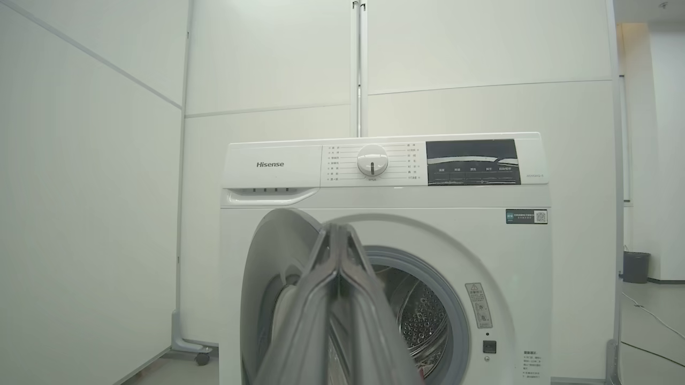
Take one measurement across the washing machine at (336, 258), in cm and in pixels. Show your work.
Real span ≈ 56.8 cm
Edges: (220, 258), (551, 258)
Apparent span = 551 − 220 = 331 px
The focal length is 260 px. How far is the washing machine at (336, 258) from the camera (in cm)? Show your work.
Distance from the camera = focal length × real span ÷ apparent span = 260 × 56.8 ÷ 331 = 44.6 cm
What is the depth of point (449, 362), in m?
0.447
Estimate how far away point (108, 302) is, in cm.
87.1
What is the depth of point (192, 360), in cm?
117.9
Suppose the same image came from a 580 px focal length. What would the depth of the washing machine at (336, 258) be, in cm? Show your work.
Distance from the camera = focal length × real span ÷ apparent span = 580 × 56.8 ÷ 331 = 99.5 cm
